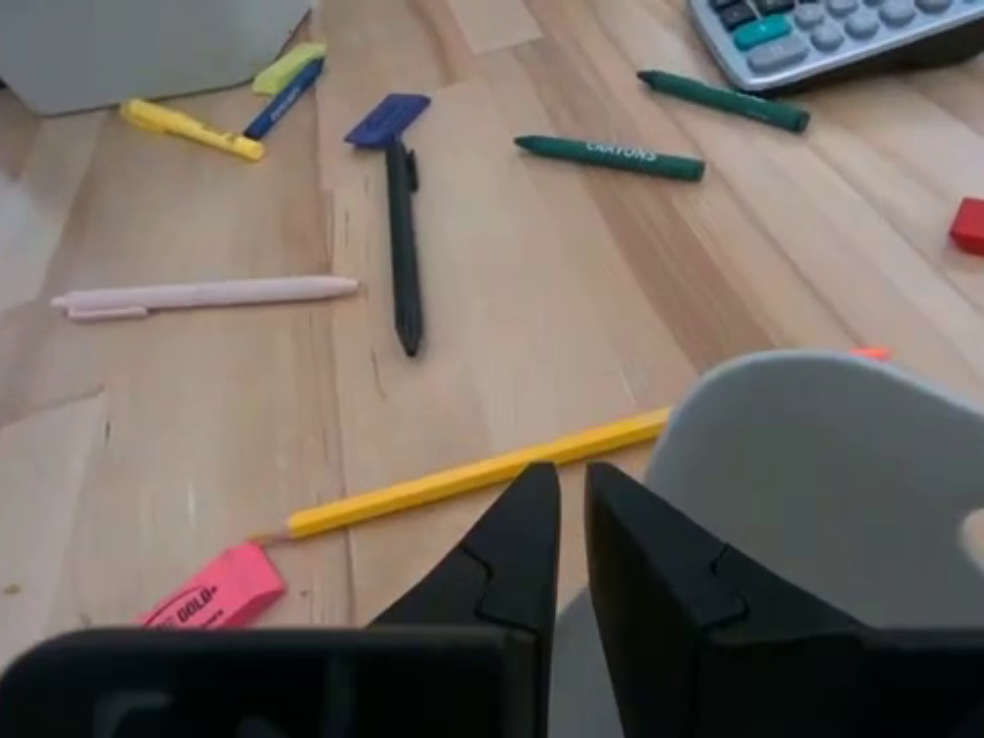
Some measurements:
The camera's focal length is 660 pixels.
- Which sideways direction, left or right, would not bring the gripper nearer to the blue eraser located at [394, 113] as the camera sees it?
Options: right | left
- right
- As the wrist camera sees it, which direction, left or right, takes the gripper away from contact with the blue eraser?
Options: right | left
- right
